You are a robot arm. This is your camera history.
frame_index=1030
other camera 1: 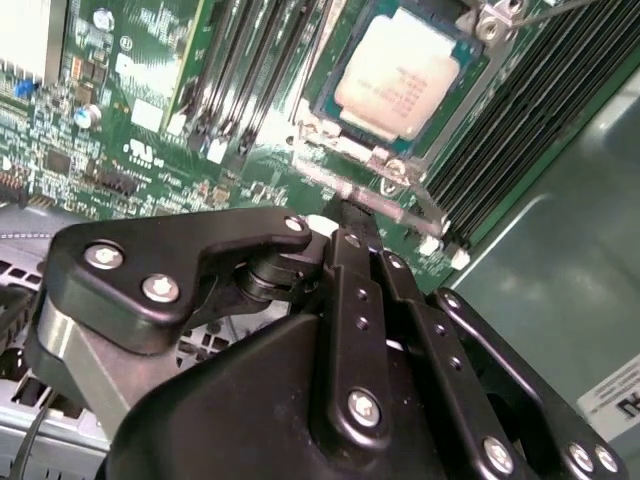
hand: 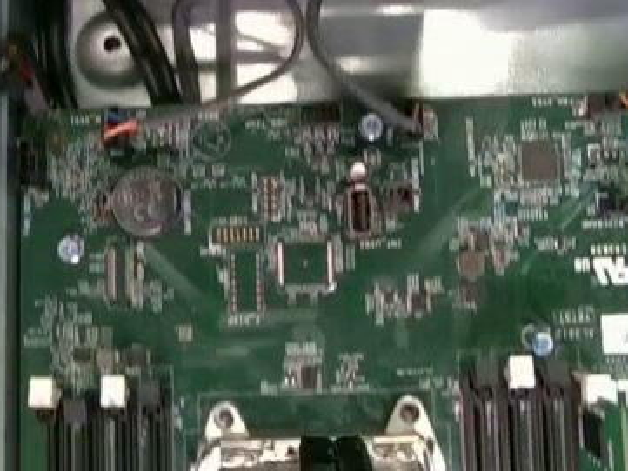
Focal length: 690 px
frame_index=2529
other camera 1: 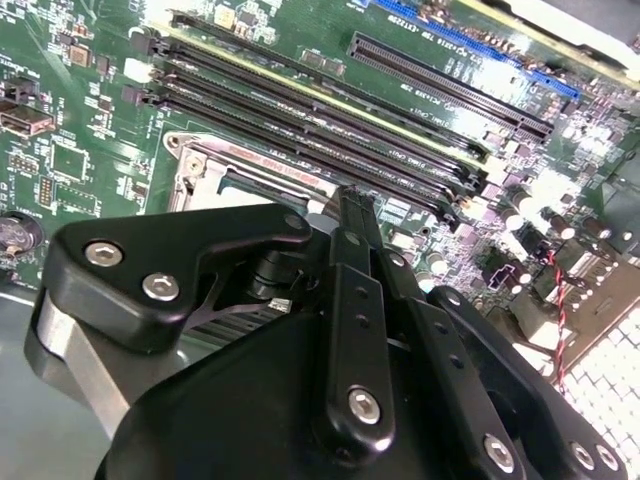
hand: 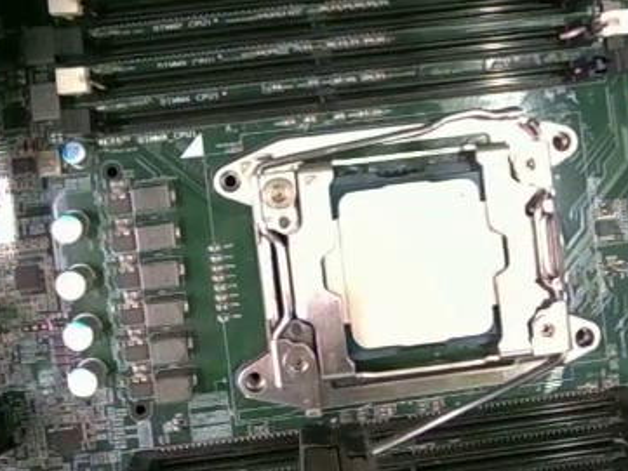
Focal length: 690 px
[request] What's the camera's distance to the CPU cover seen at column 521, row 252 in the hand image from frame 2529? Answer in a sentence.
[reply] The CPU cover seen at column 521, row 252 in the hand image from frame 2529 is at a depth of 19.1 cm.
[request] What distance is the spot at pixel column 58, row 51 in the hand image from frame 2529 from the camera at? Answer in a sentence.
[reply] The z-distance from the camera to the spot at pixel column 58, row 51 in the hand image from frame 2529 is 16.3 cm.
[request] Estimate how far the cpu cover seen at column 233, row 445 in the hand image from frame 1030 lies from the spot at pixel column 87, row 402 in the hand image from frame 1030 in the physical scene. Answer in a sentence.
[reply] Measured point to point, the spot at pixel column 87, row 402 in the hand image from frame 1030 and the cpu cover seen at column 233, row 445 in the hand image from frame 1030 are 4.4 cm apart.
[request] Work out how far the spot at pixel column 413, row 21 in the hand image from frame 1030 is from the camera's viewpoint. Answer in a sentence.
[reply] The camera sees the spot at pixel column 413, row 21 in the hand image from frame 1030 at a depth of 22.8 cm.
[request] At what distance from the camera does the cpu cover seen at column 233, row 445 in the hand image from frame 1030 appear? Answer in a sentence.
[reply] The cpu cover seen at column 233, row 445 in the hand image from frame 1030 sits 20.7 cm from the camera.
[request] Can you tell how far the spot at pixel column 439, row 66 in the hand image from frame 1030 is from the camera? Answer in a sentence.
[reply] The spot at pixel column 439, row 66 in the hand image from frame 1030 is at a depth of 22.8 cm.
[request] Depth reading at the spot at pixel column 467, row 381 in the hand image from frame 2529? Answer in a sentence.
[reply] The spot at pixel column 467, row 381 in the hand image from frame 2529 lies at roughly 19.6 cm from the camera.
